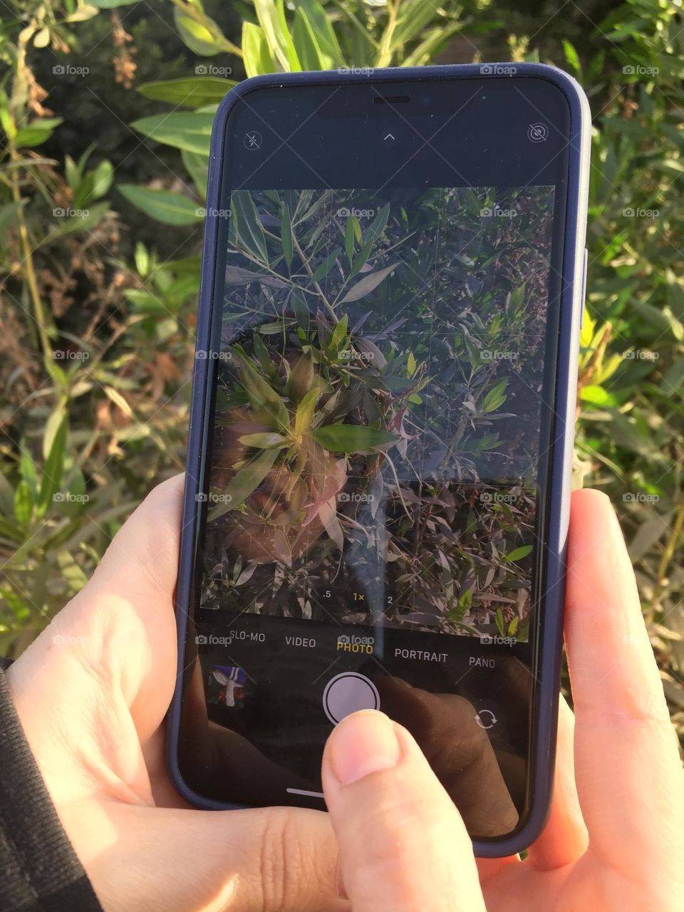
- Tell me the distance between the spot at pixel (x=92, y=759) and the blue phone case @ (x=560, y=419). Answer in millimetres. Tell me briefly.
- It's about 109 mm.
- How far is the blue phone case from me, looking through this camera (millimetres)? Tell me briefly.
- Approximately 207 mm.
- Say the depth of the smartphone. Answer in millimetres. Tell me briefly.
- 212 mm from the camera.
- Guess how far the spot at pixel (x=385, y=358) is from the lens. Answer in millimetres. Tell me briefly.
- About 212 mm from the camera.
- Camera distance of the spot at pixel (x=484, y=704) (millimetres)? Tell me briefly.
- Close to 207 mm.
- Measure how far the smartphone @ (x=386, y=430) and the spot at pixel (x=545, y=100) are from each other. Answer in millimetres. Tell me briefly.
- Estimated: 71 mm.
- Work out how far the spot at pixel (x=545, y=100) is from the camera's viewpoint. Answer in millimetres. Tell me briefly.
- I'd estimate 207 mm.
- Guess how far the spot at pixel (x=92, y=759) is from the lens. Answer in millimetres. Tell me briefly.
- 198 mm or so.
